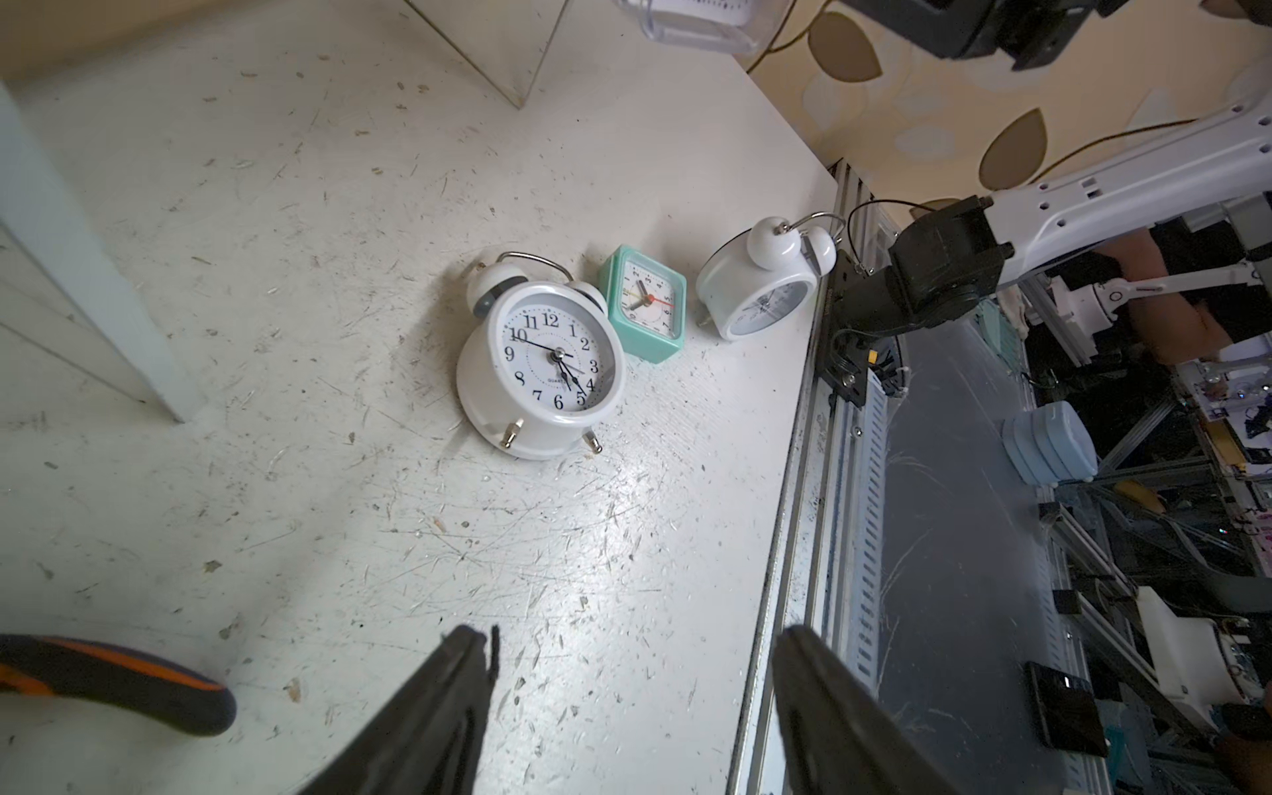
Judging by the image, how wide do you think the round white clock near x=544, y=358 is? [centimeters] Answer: roughly 8.8 centimeters
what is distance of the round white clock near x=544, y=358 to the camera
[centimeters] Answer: roughly 23.6 centimeters
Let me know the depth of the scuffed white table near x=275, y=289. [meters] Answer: roughly 0.209 meters
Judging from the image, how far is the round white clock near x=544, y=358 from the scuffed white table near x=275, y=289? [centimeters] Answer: roughly 12.8 centimeters
